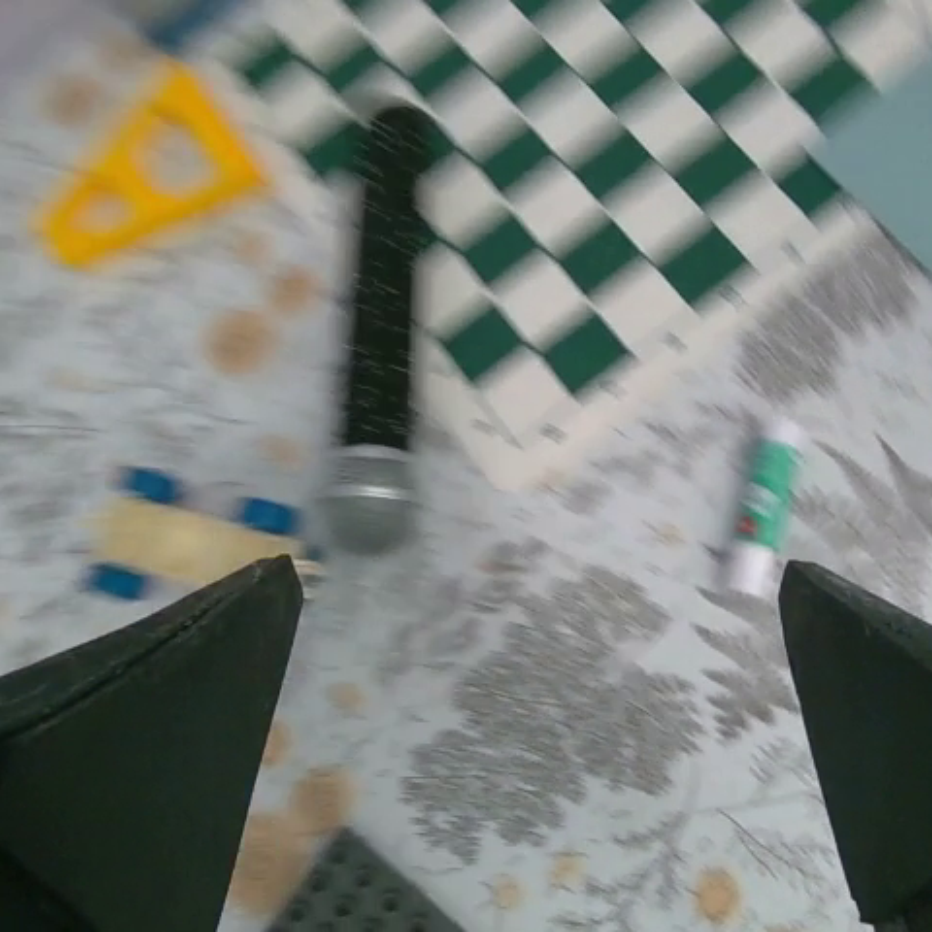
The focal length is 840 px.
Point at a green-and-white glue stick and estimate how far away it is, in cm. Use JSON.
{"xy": [765, 505], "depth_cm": 37.3}
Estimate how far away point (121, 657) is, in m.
0.096
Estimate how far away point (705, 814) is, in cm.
37.0
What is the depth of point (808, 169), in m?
0.421
